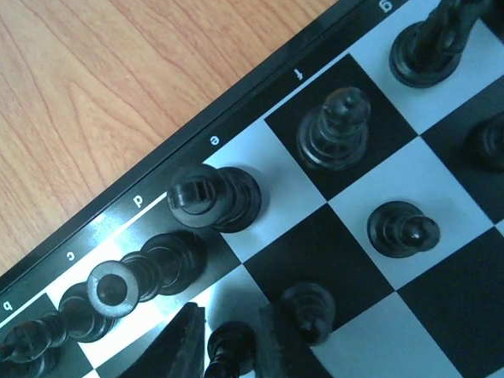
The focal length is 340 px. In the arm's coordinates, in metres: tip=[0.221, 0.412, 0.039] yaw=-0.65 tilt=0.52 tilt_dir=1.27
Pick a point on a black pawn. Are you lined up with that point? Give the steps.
Black pawn: pixel (231, 358)
Where the gripper would land: (237, 317)
Offset right in the picture ~ 0.001 m
Offset up in the picture ~ -0.007 m
Picture right, in the arm's axes = (cos(yaw), sin(yaw)) = (cos(-0.65), sin(-0.65)) = (0.796, -0.605)
Picture up, in the arm's axes = (-sin(yaw), cos(yaw)) = (0.605, 0.796)
Move = offset right * picture right + offset up * picture up = 0.001 * (0.796, -0.605) + (-0.007) * (0.605, 0.796) = (-0.003, -0.006) m
Target = tip + move = (0.221, 0.412) + (-0.003, -0.006) = (0.218, 0.406) m
Length of the move = sqrt((-0.003)**2 + (-0.006)**2) = 0.007 m
Lined up (within 0.02 m)? 0.007 < 0.02, so yes
